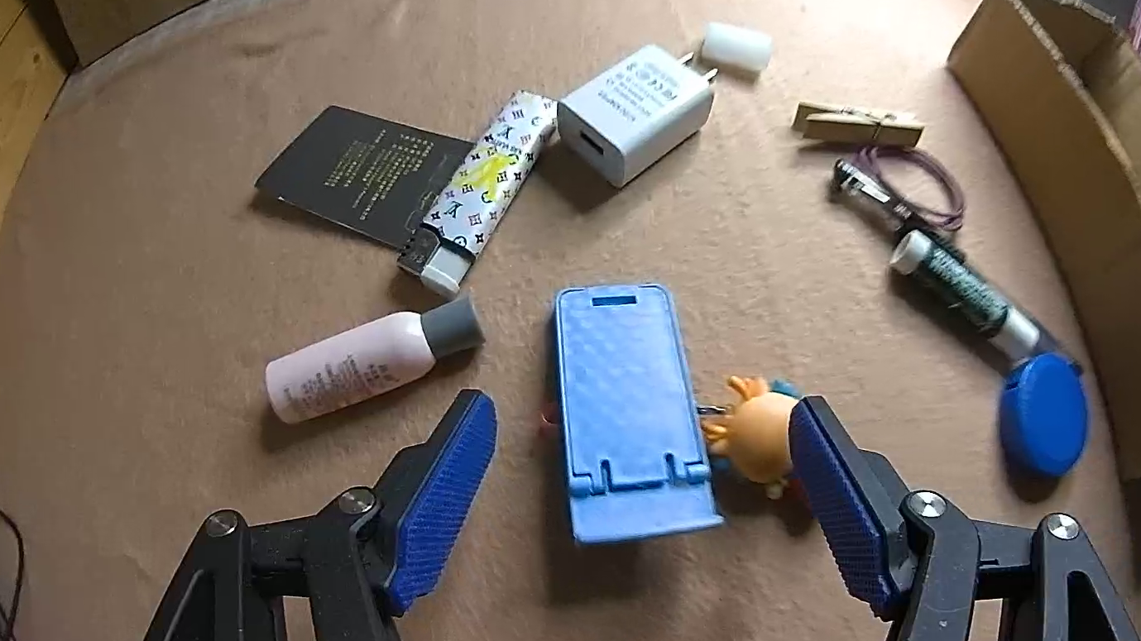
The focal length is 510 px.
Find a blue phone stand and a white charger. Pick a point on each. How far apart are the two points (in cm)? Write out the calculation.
Blue phone stand: at (628, 410), depth ≈ 13.1 cm
White charger: at (636, 112), depth ≈ 16.7 cm
Gap in the image plane ≈ 9.0 cm
Depth gap = 16.7 − 13.1 = 3.6 cm
Total distance = √(gap in the image plane² + depth gap²) = √(9.0² + 3.6²) = 9.7 cm
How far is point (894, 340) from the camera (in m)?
0.164
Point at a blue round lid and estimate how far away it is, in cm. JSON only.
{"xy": [1043, 424], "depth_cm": 13.9}
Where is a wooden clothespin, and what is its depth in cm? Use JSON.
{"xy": [857, 125], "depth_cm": 19.1}
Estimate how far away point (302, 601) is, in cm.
10.5
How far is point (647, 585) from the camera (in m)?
0.124
